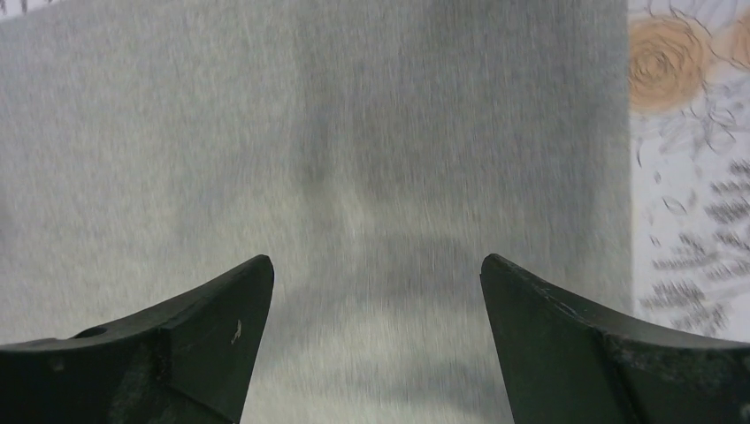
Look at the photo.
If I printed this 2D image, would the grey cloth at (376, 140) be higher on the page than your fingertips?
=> Yes.
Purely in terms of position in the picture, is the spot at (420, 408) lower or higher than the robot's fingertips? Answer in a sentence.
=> The spot at (420, 408) is lower in the picture.
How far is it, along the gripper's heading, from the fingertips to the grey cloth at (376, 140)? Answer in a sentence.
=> Projected onto the approach axis, the distance from the fingertips to the grey cloth comes to 74 millimeters.
